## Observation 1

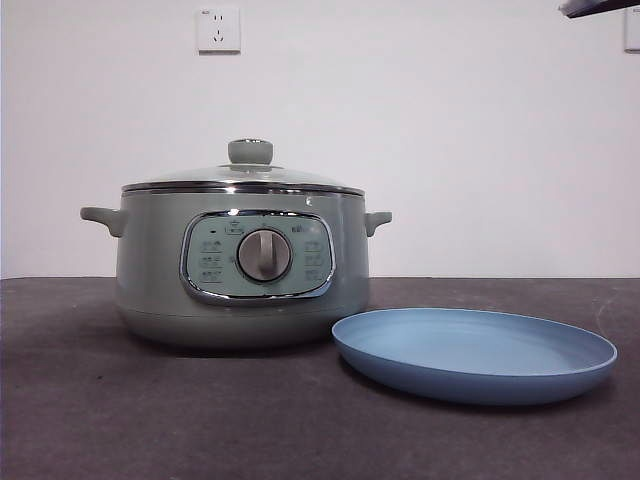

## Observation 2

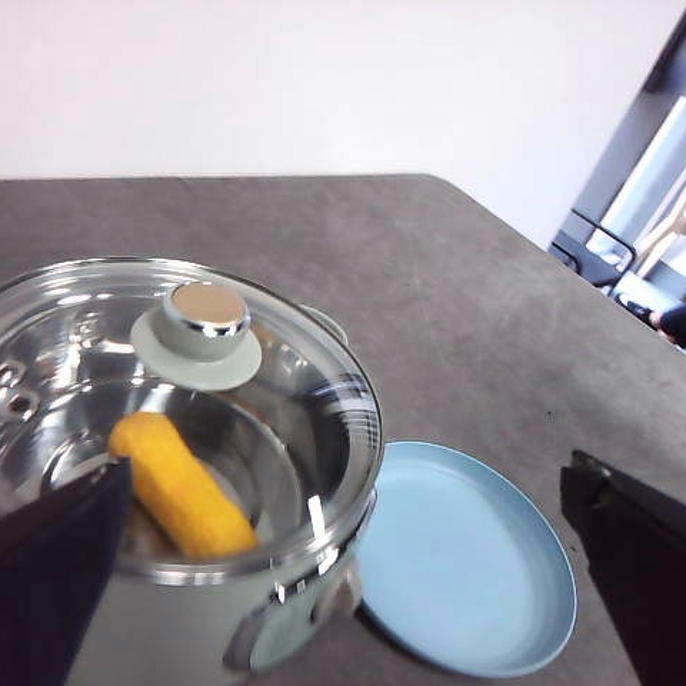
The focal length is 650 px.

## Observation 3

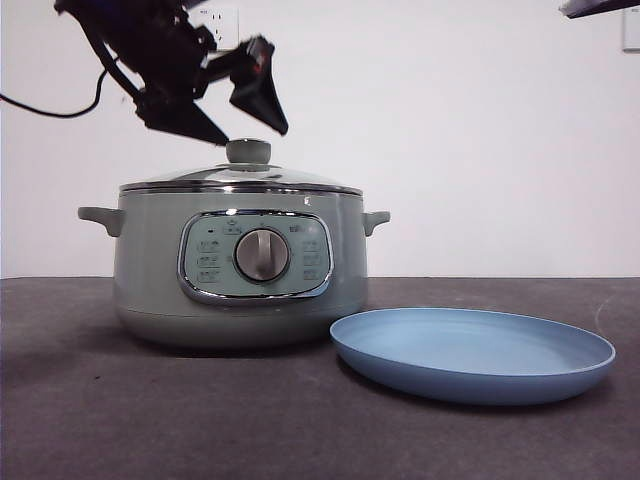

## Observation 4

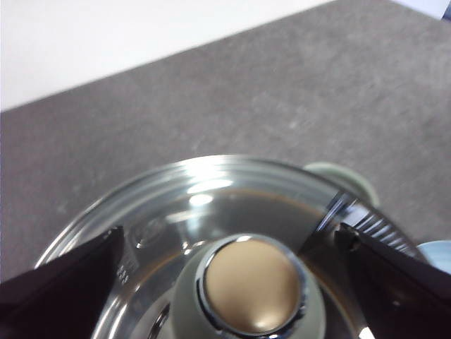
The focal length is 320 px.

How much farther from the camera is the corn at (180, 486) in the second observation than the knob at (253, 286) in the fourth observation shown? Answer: 236 mm
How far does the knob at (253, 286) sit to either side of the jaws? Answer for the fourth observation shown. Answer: 9 mm right
